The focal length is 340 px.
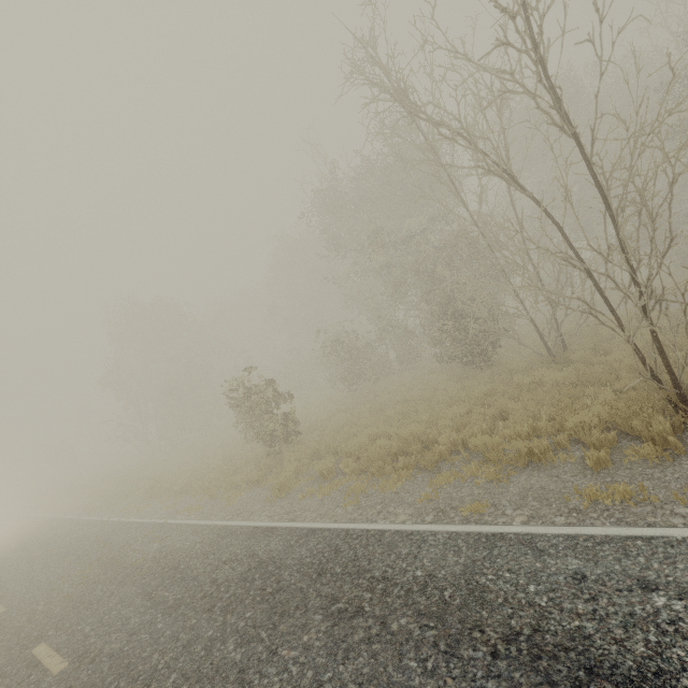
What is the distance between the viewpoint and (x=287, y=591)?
16.3 feet

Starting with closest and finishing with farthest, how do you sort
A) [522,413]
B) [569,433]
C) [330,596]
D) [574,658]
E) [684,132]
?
[574,658]
[330,596]
[569,433]
[522,413]
[684,132]

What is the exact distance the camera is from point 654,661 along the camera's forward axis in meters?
2.59

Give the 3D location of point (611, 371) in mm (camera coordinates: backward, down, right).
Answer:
(-9164, 730, 7116)

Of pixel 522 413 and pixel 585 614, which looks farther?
pixel 522 413

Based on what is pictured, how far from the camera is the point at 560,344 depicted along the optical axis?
481 inches

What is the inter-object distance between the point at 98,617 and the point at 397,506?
5719mm

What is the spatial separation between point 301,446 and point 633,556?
10311 mm

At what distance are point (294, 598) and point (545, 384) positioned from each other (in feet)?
28.3

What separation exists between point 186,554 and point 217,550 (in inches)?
37.6

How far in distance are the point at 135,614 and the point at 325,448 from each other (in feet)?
22.7

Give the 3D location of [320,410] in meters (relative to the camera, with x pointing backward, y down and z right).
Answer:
(-18.77, 3.61, -1.26)

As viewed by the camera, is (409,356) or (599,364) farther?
(409,356)

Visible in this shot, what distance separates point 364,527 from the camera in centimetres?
607

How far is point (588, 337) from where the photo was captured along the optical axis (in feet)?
43.3

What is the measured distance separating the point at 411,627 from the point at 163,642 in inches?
144

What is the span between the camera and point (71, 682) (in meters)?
4.71

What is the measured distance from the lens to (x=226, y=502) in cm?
1061

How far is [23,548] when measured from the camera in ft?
43.9

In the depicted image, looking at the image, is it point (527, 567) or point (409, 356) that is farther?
point (409, 356)

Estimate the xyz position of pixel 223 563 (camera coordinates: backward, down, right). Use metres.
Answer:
(-6.50, 4.16, -2.29)

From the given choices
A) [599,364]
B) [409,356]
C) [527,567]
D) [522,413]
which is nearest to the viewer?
[527,567]

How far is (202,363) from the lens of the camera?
96.0ft
